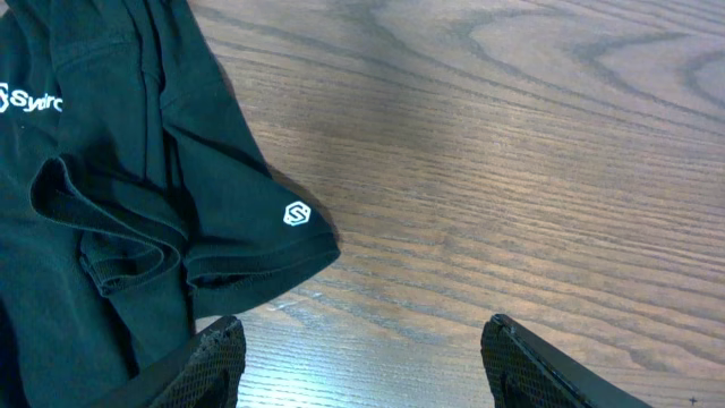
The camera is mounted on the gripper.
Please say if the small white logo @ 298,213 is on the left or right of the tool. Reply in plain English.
Left, no doubt.

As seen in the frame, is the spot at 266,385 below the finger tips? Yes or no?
Yes.

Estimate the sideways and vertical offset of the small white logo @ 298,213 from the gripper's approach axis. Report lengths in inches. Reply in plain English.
The gripper should go 1.8 inches to the left and 1.8 inches down.

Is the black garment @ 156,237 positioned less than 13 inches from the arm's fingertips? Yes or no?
yes

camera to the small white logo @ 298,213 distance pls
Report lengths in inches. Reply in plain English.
Its depth is about 10.0 inches.

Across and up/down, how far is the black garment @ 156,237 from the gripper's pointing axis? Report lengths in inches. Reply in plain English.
In the end effector's frame, pointing the fingers straight at the black garment @ 156,237 calls for a shift of 4.9 inches to the left and 1.7 inches down.

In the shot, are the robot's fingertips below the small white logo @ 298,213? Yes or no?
Yes.

